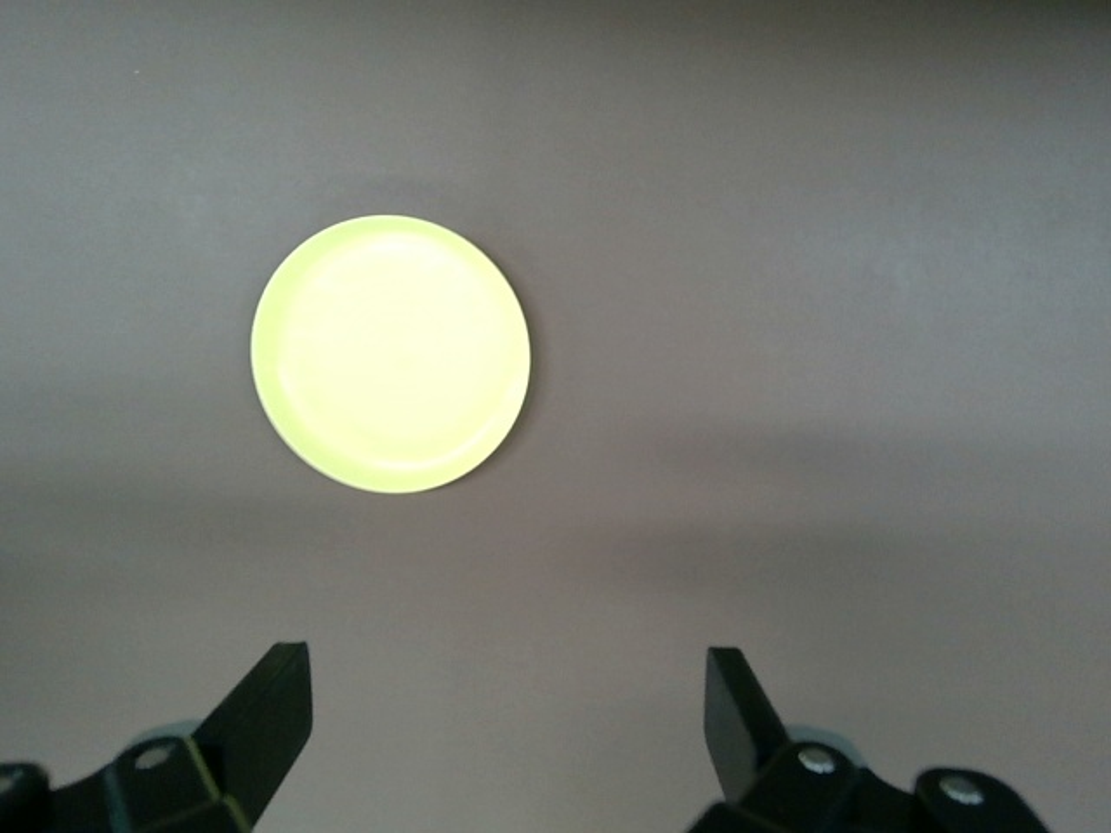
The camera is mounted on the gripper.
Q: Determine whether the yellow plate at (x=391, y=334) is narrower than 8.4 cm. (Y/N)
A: N
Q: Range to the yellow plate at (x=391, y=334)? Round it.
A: 46 cm
